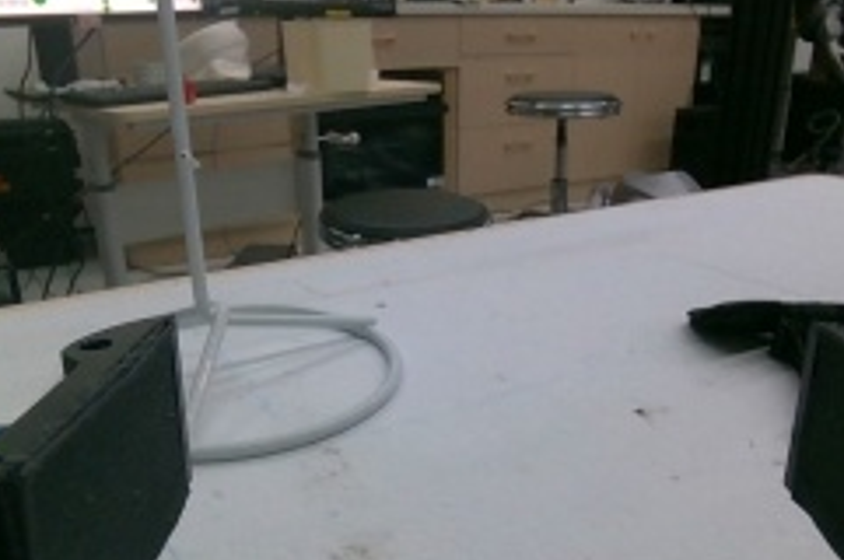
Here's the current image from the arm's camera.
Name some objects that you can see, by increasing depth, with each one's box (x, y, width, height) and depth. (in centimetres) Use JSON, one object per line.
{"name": "round stool", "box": [319, 189, 171, 59], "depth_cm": 133.0}
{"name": "cardboard box", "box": [284, 18, 94, 76], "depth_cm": 156.3}
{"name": "round stool", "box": [508, 91, 112, 123], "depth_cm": 201.9}

